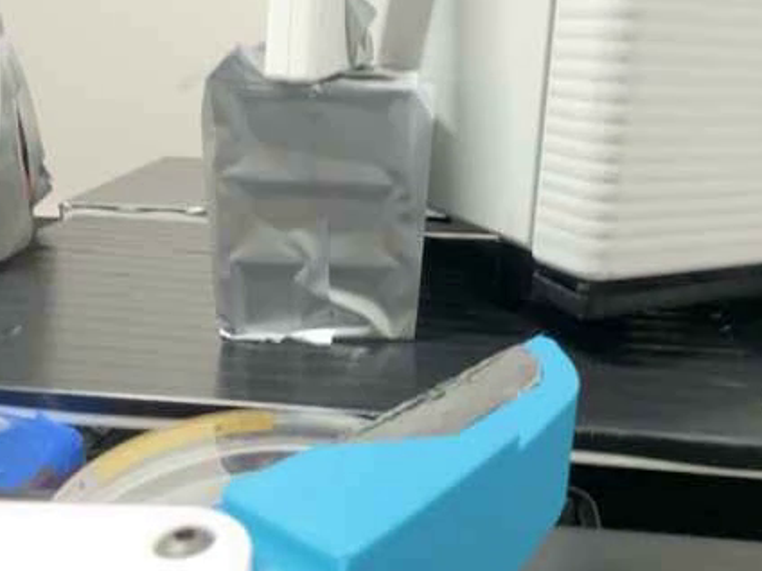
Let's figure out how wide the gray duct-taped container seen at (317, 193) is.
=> 9.1 cm
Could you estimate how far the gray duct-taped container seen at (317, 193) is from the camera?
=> 32.9 cm
